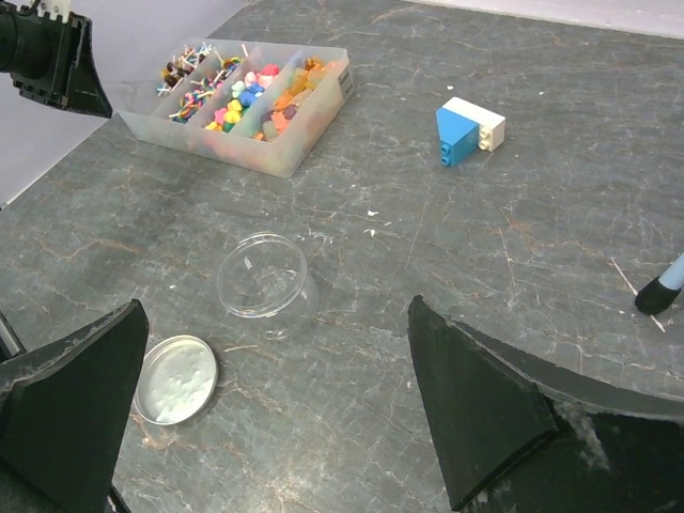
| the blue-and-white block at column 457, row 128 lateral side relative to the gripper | right |
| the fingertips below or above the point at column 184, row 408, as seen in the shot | above |
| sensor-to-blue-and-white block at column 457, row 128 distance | 464 mm |
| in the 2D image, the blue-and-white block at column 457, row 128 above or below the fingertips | above |
